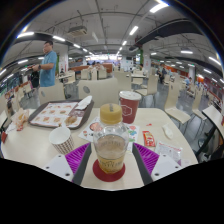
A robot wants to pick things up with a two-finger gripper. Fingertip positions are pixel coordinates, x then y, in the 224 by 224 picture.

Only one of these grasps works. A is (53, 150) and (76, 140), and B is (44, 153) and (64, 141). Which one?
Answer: A

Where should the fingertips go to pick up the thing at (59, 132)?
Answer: [[52, 147], [73, 136]]

